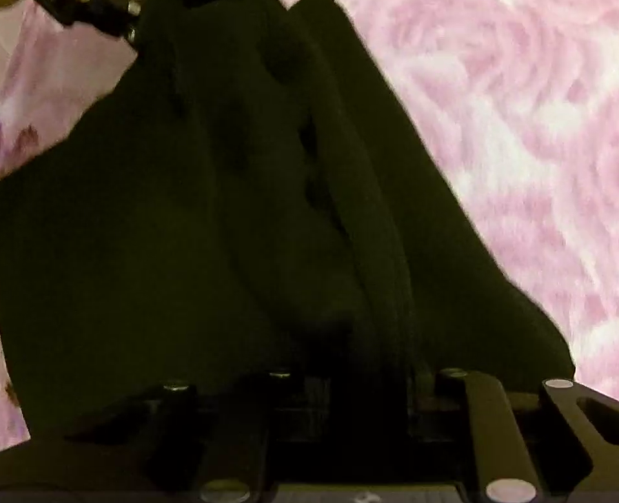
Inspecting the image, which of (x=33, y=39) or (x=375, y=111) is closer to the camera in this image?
(x=375, y=111)

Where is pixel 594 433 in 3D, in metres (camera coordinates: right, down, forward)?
(0.044, 0.029, 0.062)

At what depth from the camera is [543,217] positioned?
0.719 feet

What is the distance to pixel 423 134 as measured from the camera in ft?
0.813

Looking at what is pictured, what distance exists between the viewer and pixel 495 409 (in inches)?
3.03

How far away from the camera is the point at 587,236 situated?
0.209m

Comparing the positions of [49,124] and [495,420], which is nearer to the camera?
[495,420]

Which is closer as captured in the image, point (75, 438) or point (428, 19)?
point (75, 438)

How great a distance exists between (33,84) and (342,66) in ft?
1.037

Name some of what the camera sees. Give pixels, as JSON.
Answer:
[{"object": "garment", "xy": [256, 217]}]

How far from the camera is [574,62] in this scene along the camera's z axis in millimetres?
226

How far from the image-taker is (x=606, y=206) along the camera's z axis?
20.8 centimetres

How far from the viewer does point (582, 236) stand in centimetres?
21.0

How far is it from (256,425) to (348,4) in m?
0.278

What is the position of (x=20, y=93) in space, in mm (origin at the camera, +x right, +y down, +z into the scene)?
(-283, -147, 387)

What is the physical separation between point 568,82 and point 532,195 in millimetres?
71

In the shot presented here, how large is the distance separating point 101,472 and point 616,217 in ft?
0.784

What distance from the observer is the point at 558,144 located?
0.729 ft
